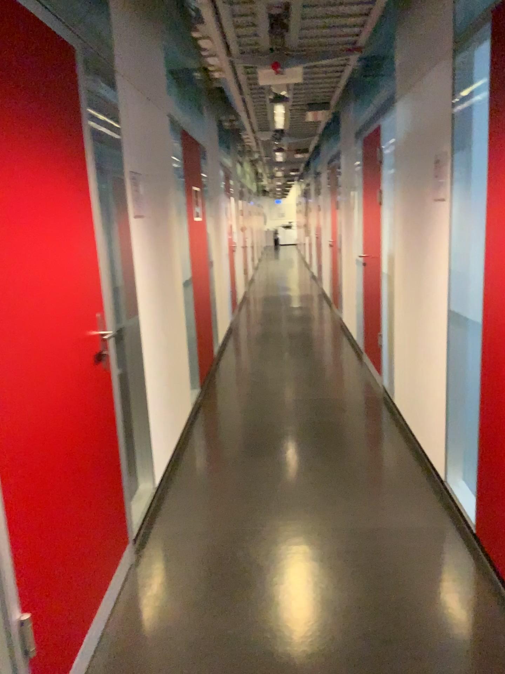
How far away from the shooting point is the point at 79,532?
74.6 inches

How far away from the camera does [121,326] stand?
2.68 metres

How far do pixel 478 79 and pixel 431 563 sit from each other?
203 centimetres

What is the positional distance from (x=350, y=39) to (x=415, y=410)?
207 cm

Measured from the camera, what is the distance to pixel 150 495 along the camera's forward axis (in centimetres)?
293

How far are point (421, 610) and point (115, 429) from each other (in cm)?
146

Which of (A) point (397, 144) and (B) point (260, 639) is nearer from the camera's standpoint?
(B) point (260, 639)

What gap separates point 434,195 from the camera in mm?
2764

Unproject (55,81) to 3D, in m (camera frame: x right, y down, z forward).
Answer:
(-0.65, -0.83, 1.86)

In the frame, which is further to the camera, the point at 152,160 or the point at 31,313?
the point at 152,160

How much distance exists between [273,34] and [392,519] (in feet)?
7.90

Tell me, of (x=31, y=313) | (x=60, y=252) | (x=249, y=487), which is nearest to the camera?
(x=31, y=313)

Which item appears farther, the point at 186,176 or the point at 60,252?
the point at 186,176

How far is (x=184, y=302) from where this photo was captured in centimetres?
429

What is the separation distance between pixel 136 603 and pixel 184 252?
2.75 m

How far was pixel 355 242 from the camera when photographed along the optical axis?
4977 mm

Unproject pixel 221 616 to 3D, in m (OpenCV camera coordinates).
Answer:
(-0.11, 1.07, 2.09)

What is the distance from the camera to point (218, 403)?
4.49 metres

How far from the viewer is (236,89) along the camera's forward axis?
3.73 m

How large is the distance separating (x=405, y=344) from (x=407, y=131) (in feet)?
4.04

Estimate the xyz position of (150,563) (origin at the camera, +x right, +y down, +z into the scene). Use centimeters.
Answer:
(-44, 101, 241)

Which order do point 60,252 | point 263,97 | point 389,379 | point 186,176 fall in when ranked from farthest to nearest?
point 186,176
point 263,97
point 389,379
point 60,252

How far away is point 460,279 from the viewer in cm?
261
